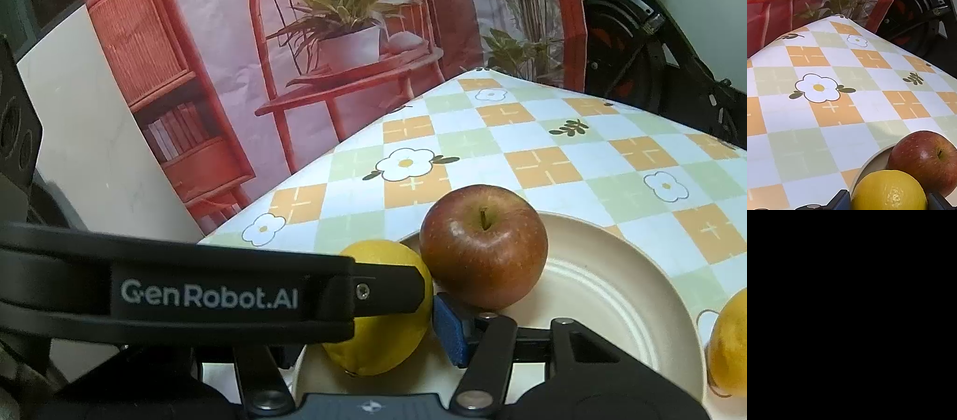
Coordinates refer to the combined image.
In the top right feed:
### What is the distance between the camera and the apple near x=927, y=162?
17.3 cm

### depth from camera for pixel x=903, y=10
110.9 cm

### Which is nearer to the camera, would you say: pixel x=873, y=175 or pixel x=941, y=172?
Pixel x=873, y=175

